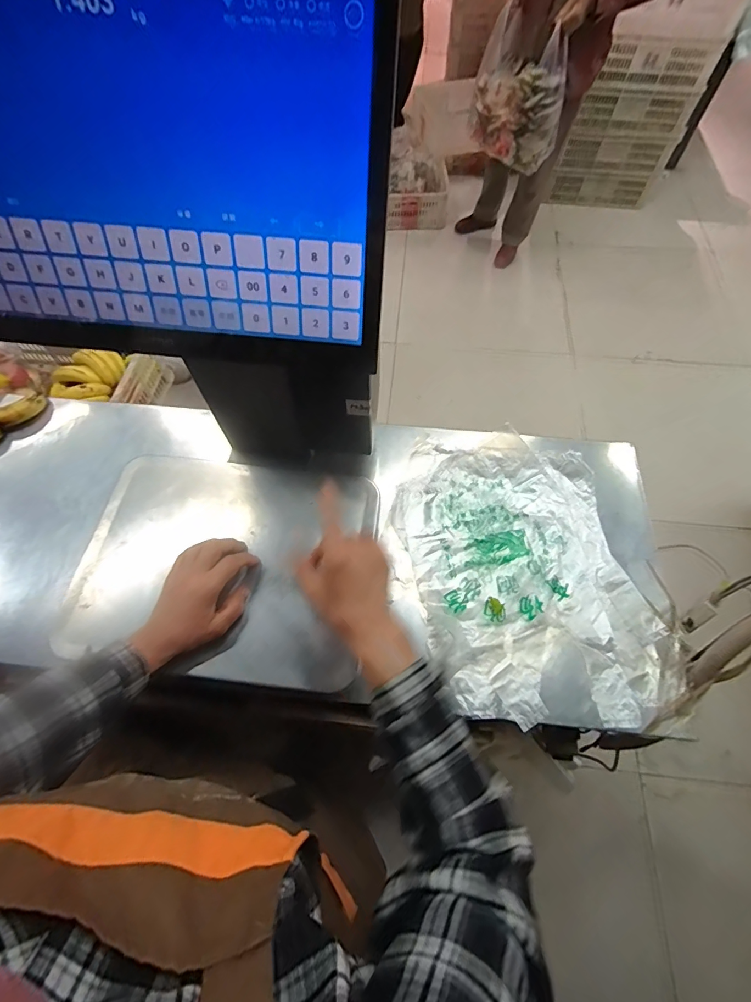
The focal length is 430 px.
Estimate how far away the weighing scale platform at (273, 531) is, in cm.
58.4
